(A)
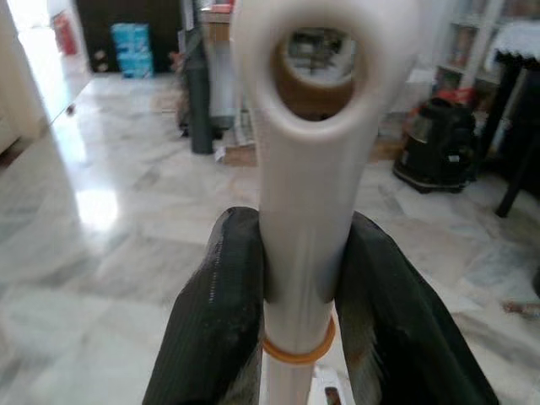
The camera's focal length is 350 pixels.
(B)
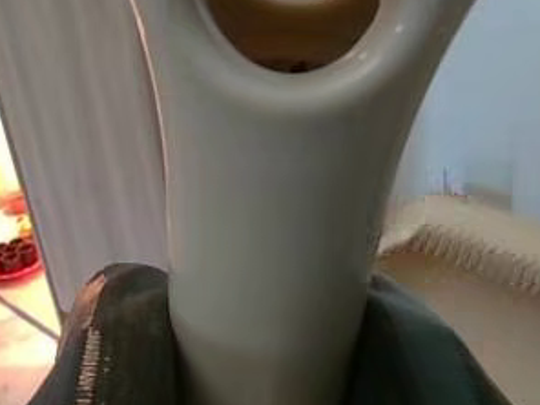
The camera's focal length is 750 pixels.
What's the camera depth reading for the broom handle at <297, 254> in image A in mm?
Approximately 76 mm.
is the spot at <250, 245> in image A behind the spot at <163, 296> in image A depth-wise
no
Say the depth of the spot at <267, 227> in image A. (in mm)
About 76 mm from the camera.
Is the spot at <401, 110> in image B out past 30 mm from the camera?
yes
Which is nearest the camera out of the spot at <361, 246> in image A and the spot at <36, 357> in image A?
Closer: the spot at <361, 246> in image A
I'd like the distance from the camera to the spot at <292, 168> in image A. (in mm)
It's 63 mm away.
